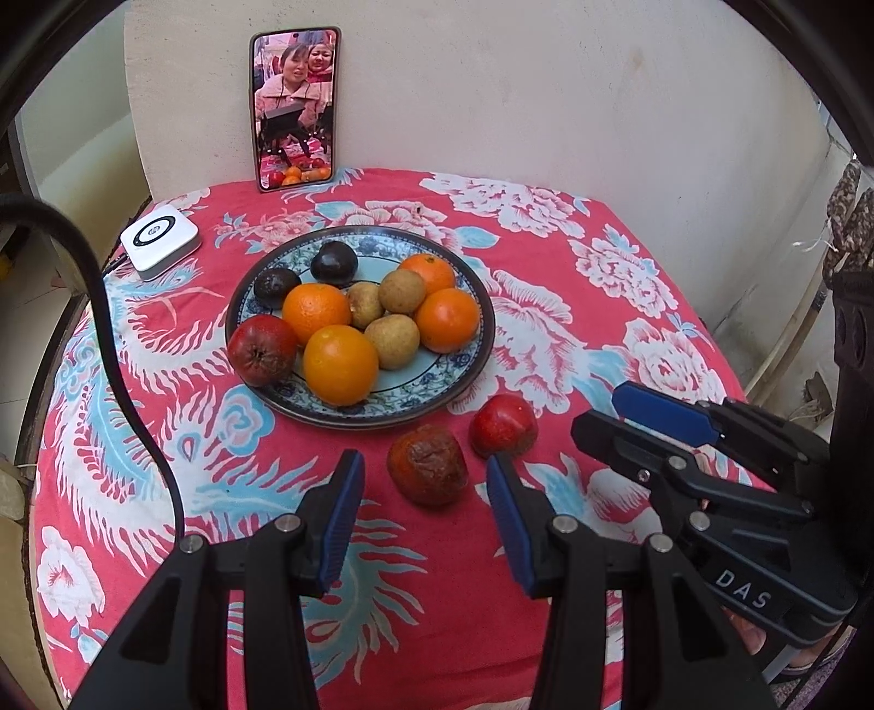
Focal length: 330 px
Input: Reading the photo right to left like a line of Arabic text, do you come to the phone after or before the photo's centre?
A) before B) after
Output: B) after
Input: Which of the red fruit at [262, 348] or the phone would a ball rolled straight from the camera at constant speed take longer to hit, if aimed at each in turn?
A) the phone B) the red fruit
Output: A) the phone
Input: If the picture were mirrored vertically, on which side of the tan round fruit at [402, 289] would the red fruit at [262, 348] show up, right or left?
A) left B) right
Output: A) left
Input: Where should a robot be, left or right of the phone, to push it away from the side edge of the picture it's nearest?
A) left B) right
Output: A) left
